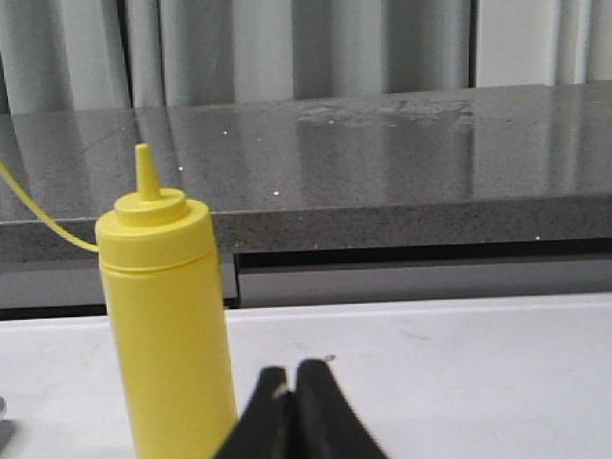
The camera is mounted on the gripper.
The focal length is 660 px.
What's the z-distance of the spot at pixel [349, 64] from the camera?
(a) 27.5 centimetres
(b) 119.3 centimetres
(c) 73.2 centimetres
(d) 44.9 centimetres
b

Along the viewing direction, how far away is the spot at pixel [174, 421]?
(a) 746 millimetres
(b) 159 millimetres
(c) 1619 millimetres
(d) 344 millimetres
d

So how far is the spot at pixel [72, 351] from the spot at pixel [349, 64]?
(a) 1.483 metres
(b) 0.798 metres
b

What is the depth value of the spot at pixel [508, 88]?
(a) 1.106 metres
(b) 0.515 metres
a

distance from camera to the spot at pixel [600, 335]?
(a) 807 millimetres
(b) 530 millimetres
b

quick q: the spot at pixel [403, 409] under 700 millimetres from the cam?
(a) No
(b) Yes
b

